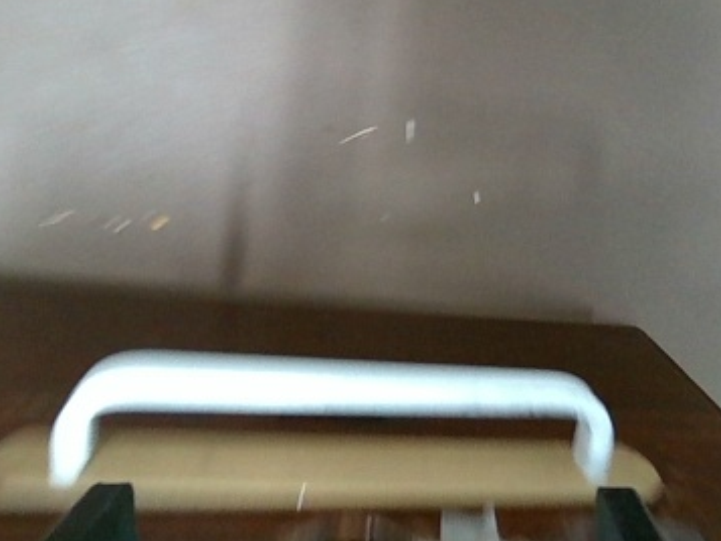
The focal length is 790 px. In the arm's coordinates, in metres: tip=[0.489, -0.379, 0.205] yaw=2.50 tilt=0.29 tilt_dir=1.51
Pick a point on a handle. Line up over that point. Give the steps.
Handle: pixel (138, 382)
Spot straight below the gripper: (318, 197)
Error right in the picture ~ -0.057 m
Error up in the picture ~ 0.000 m
Picture right, in the arm's axes = (cos(yaw), sin(yaw)) = (cos(2.50), sin(2.50)) = (-0.801, 0.598)
Picture up, in the arm's axes = (-sin(yaw), cos(yaw)) = (-0.598, -0.801)
Move = error right * picture right + error up * picture up = -0.057 * (-0.801, 0.598) + 0.000 * (-0.598, -0.801) = (0.046, -0.034) m
Goal = tip + move = (0.489, -0.379) + (0.046, -0.034) = (0.535, -0.413) m
Distance to move = sqrt(0.046**2 + (-0.034)**2) = 0.057 m
Already lined up (within 0.02 m)? 0.057 >= 0.02, so no
